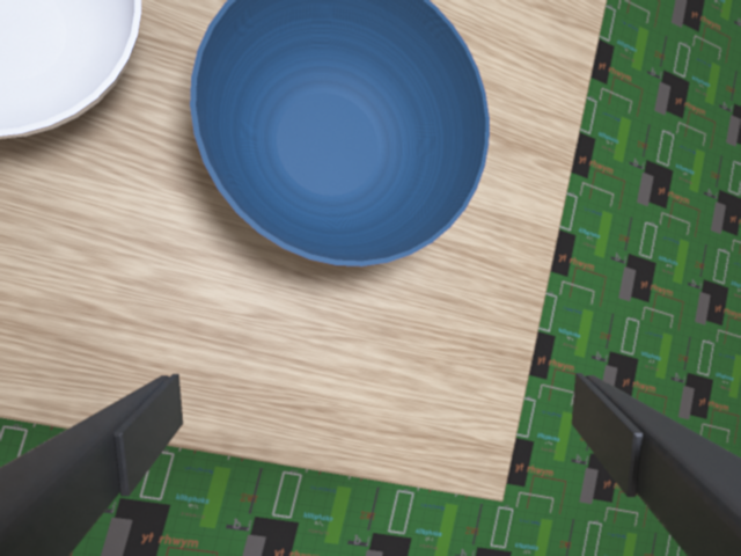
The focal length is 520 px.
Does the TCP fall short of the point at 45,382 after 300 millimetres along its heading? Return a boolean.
False
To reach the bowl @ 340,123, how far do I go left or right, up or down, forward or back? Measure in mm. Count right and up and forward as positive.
(-26, 80, 290)
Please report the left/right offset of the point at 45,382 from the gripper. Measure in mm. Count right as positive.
-204
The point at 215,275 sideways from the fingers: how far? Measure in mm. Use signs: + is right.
-109
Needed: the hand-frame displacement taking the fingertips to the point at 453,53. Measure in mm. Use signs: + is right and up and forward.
(51, 122, 263)
